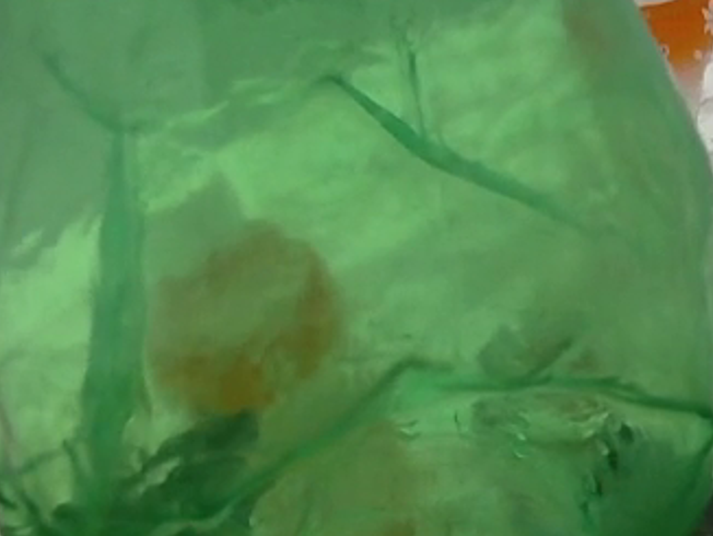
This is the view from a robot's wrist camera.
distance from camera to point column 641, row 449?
8.8 cm
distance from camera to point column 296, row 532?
8.1 cm
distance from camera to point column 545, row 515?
8.4 cm
